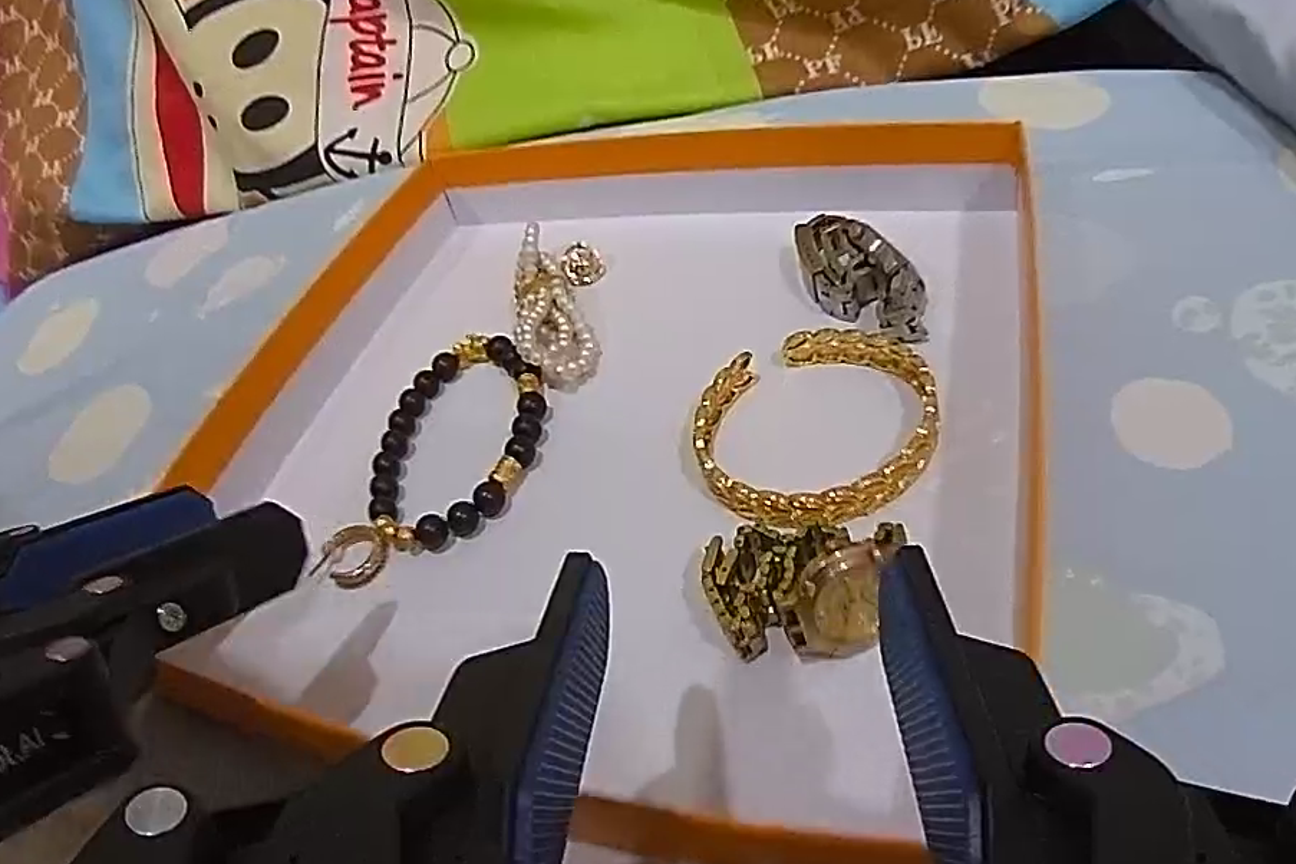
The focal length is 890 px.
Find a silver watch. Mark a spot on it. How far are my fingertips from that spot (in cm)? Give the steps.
Where the fingertips would meet: at (750, 607), depth: about 12.9 cm
Silver watch: at (861, 273), depth: about 23.8 cm
Forward = object depth - fingertip depth = 23.8 - 12.9 = 10.9 cm
Right of the fingertips: about 3.1 cm
Down from the fingertips: about -6.0 cm
Straight-line distance = sqrt(forward^2 + right^2 + down^2) = sqrt(10.9^2 + 3.1^2 + (-6.0)^2) = 12.8 cm
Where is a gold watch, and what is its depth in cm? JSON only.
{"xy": [811, 596], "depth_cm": 16.1}
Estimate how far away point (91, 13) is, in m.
0.407
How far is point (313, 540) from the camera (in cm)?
21.2
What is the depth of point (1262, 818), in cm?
6.9
